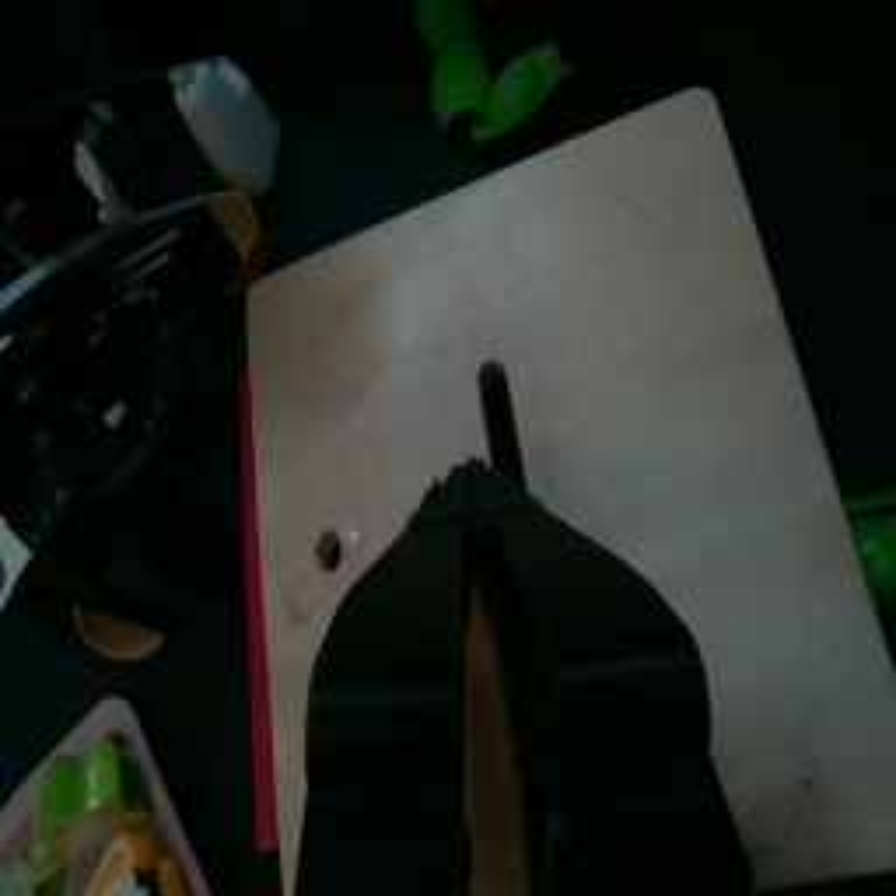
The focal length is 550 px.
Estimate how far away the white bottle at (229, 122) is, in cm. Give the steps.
Physical size ~ 3.8 cm
Endpoints: (201, 142), (262, 101)
Size in pixels = sqrt((262 - 201)**2 + (142 - 101)**2) = 73 px
Distance = focal length * physical size / size in pixels = 550 * 3.8 / 73 = 28.6 cm
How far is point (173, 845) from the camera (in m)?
0.249
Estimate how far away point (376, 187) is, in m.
0.295
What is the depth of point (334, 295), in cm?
17.0
